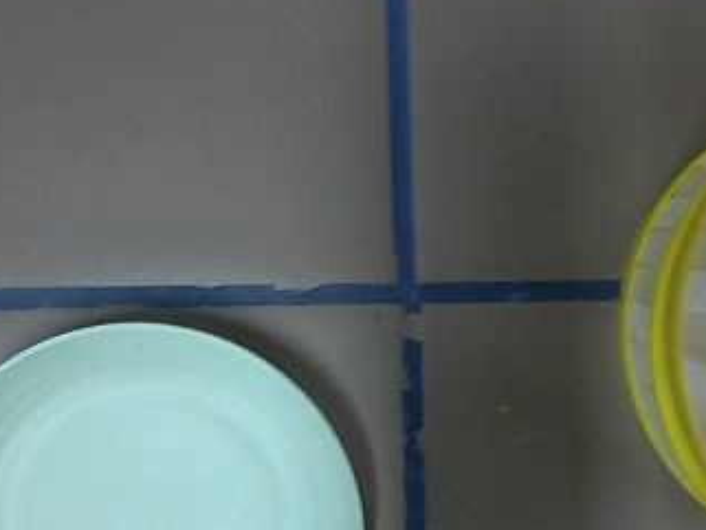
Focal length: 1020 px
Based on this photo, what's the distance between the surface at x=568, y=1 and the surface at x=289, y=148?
My estimate is 0.153 metres.

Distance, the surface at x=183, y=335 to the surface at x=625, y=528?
It's about 0.242 metres.

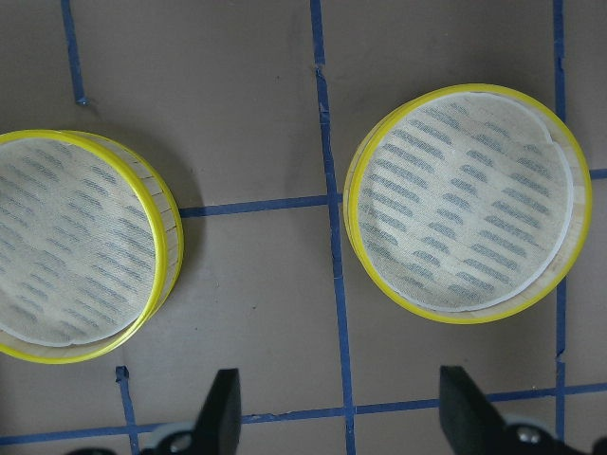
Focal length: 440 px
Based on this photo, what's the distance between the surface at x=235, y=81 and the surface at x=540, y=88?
My estimate is 0.305 metres.

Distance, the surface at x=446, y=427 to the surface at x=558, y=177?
It's about 0.362 metres.

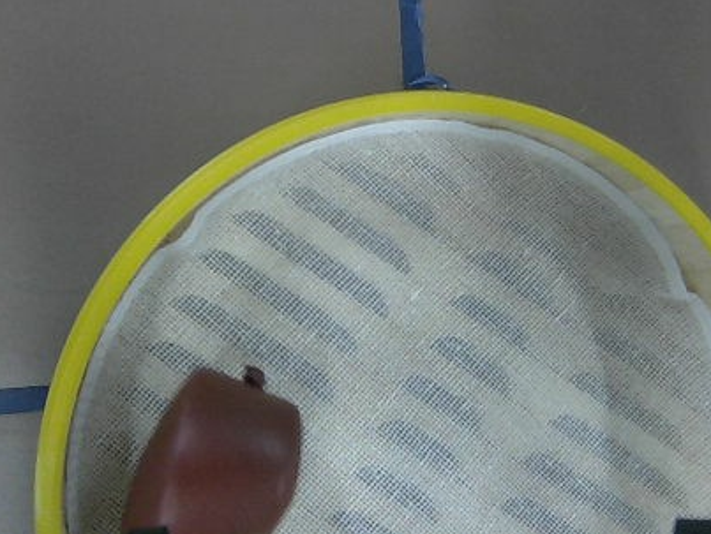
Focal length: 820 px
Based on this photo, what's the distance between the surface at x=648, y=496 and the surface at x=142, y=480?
My estimate is 0.197 metres.

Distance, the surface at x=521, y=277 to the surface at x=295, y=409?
It's about 0.103 metres.

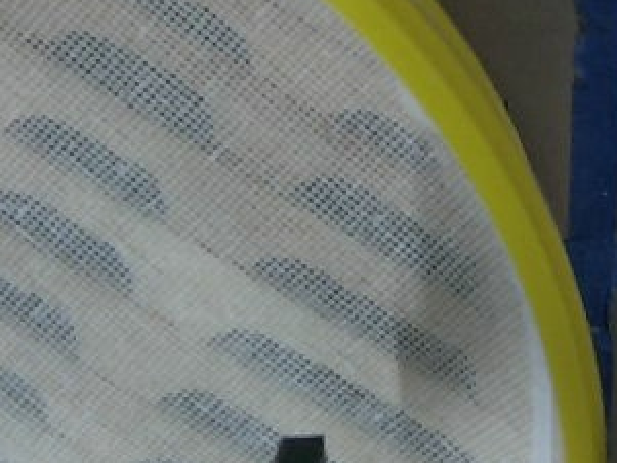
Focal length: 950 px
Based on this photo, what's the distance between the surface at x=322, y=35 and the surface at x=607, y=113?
My estimate is 0.064 metres.

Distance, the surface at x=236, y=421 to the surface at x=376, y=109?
It's about 0.066 metres.

